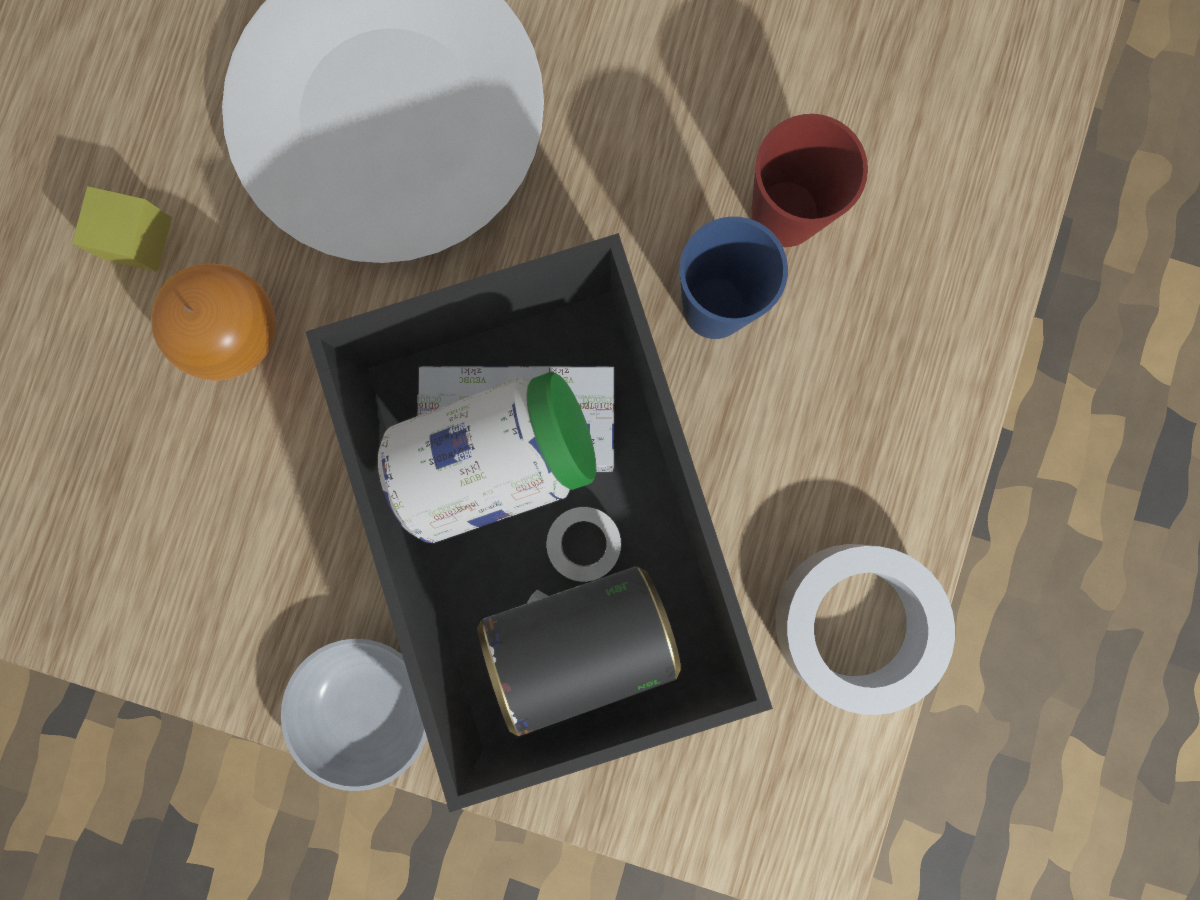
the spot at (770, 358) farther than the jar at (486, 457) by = 16.7 centimetres
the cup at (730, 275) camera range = 70.3 centimetres
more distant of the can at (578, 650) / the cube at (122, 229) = The cube
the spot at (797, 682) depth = 70.0 centimetres
